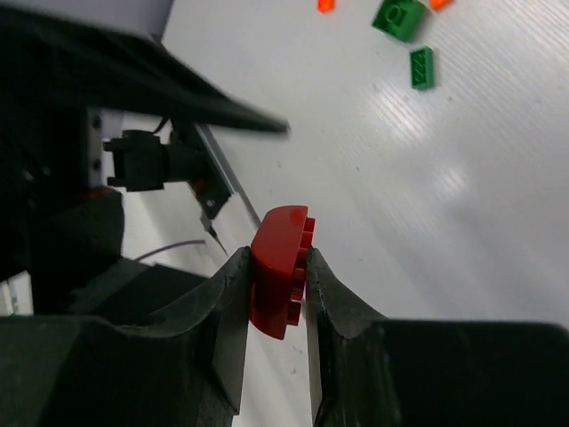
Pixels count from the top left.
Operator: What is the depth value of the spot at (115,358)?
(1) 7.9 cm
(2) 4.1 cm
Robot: (2)
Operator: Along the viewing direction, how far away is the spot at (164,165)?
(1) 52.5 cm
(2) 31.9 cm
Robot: (1)
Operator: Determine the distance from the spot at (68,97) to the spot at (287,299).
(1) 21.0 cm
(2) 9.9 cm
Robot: (2)
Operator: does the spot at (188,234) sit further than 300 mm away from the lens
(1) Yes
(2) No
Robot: (1)
